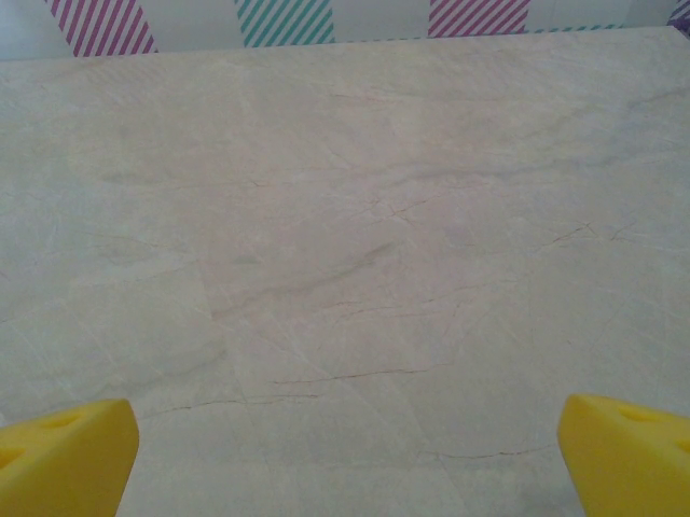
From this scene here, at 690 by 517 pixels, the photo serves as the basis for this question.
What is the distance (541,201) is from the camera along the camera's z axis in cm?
23.1

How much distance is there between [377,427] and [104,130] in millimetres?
291

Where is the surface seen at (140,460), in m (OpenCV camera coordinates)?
(-0.075, 0.076, 0.158)

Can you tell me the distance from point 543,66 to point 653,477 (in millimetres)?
338

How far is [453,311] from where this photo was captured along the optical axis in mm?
190

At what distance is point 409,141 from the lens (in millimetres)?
276

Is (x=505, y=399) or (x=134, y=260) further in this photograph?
(x=134, y=260)

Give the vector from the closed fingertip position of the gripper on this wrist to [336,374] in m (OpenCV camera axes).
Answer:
(-0.003, 0.012, 0.082)

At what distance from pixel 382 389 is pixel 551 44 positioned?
1.092 feet

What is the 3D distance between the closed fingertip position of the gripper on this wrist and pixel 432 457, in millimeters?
76

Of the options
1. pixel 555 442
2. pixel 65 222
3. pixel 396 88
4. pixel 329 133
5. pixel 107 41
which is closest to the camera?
pixel 555 442

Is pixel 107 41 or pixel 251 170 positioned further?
pixel 107 41

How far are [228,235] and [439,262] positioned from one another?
114mm

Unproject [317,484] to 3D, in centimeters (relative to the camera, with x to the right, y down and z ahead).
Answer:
(-0.8, 7.9, 14.9)

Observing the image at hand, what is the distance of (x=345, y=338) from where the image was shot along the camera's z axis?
18.5 cm

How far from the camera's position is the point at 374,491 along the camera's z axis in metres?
0.146

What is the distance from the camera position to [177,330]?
0.195m

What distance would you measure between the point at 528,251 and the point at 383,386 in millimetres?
102

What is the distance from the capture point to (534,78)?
31.6cm

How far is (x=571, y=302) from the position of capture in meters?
0.189

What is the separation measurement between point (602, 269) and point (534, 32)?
0.297m

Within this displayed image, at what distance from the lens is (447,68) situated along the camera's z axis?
0.336 metres

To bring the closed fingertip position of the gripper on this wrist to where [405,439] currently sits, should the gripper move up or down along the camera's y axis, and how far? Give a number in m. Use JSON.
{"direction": "down", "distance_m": 0.032}

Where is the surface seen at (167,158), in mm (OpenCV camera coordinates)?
(-116, -68, 283)

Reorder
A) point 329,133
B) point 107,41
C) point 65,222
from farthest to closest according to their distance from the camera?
point 107,41 > point 329,133 > point 65,222

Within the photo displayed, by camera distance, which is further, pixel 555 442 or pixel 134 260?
pixel 134 260

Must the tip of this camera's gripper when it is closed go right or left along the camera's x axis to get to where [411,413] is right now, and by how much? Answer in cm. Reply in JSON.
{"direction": "right", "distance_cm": 2.6}
